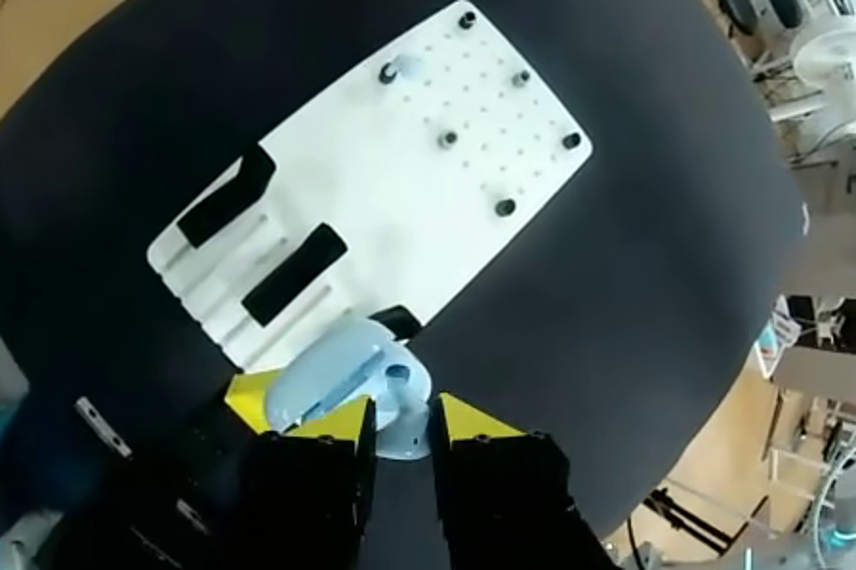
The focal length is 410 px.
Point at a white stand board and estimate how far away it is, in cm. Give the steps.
Location: (412, 166)
Opposite edges: (296, 113), (451, 296)
Apparent span = sqrt((451 - 296)^2 + (296 - 113)^2) = 240 px
Physical span: about 15.8 cm
Depth = focal length * physical span / apparent span = 410 * 15.8 / 240 = 27.0 cm
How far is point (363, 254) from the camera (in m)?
0.252
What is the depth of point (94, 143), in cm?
21.0
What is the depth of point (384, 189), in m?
0.256
